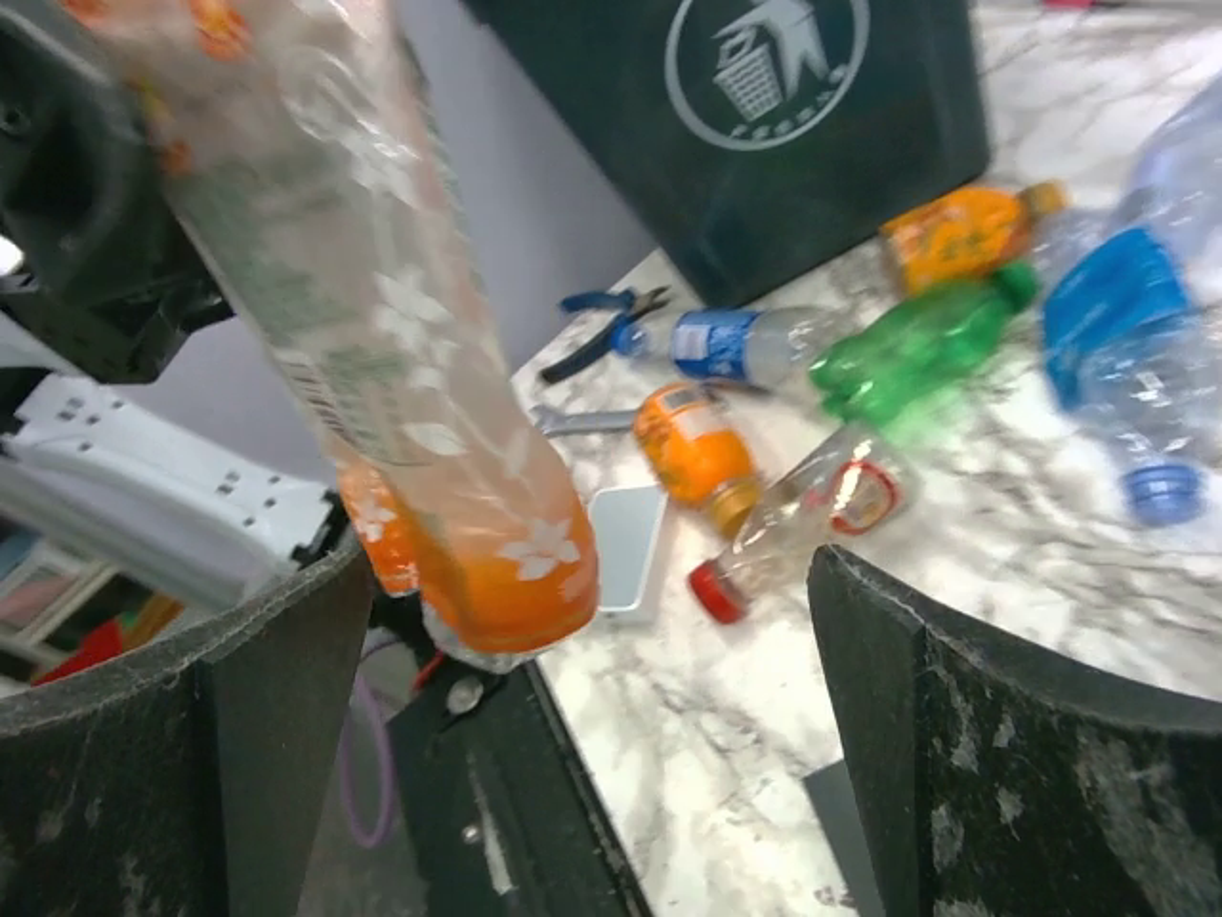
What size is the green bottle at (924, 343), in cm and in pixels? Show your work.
Real size ≈ 16.0 cm
Edge pixels: (823, 406), (1036, 276)
Size in the image = √((1036 − 823)² + (406 − 276)²) = 250 px
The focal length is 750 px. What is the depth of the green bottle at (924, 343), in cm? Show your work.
Depth = focal length × real size / size in the image = 750 × 16.0 / 250 = 48.0 cm
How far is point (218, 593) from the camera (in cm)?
83.6
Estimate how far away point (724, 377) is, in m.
0.577
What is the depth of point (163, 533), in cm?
77.9
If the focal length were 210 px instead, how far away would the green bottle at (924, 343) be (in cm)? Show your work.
Depth = focal length × real size / size in the image = 210 × 16.0 / 250 = 13.4 cm
